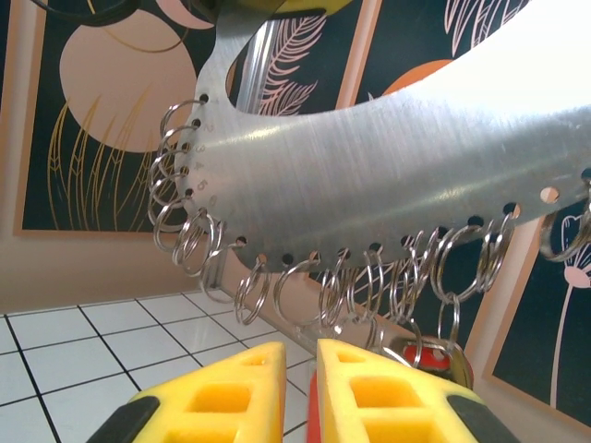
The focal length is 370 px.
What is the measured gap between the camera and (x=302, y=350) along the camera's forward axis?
667 millimetres

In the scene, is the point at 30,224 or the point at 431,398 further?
the point at 30,224

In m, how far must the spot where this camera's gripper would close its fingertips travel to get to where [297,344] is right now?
0.619

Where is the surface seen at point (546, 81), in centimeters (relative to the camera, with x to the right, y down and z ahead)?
(6.6, -3.8, 9.5)

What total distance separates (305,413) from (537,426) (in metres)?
0.300

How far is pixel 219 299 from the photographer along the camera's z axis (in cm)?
74.9

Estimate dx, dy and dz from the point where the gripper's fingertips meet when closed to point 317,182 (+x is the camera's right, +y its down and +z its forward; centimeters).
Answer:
(0.5, -4.8, 2.4)

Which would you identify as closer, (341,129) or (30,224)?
(341,129)

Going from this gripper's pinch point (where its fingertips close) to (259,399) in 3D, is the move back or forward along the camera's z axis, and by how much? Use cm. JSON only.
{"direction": "back", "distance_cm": 2.9}

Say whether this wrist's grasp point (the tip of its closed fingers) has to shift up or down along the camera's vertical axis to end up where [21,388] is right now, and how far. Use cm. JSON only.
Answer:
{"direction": "down", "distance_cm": 15.6}

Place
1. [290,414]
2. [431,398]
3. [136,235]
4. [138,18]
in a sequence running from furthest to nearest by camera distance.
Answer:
[136,235]
[138,18]
[290,414]
[431,398]

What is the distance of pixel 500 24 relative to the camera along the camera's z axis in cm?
50.7

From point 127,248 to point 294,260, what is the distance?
2.339 ft

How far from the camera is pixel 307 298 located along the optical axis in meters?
0.723

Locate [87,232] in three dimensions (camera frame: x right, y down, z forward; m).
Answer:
(-0.391, 0.013, 0.680)

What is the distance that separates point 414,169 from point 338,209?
2.6 centimetres

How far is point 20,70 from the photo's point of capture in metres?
0.549

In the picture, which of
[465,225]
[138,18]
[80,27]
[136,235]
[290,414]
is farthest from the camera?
[136,235]

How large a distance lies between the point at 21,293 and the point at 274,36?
2.344 feet

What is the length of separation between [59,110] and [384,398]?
70.4 centimetres

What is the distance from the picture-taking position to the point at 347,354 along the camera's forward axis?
0.081 meters

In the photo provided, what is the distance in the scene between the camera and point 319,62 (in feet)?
2.391

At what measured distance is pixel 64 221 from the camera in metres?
0.647

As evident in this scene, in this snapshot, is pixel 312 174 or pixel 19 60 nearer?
pixel 312 174

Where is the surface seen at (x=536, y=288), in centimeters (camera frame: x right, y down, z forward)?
(31.4, 8.2, 47.1)

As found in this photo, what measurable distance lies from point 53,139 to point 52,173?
5.8cm

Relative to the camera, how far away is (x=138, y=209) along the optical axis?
2.437 feet
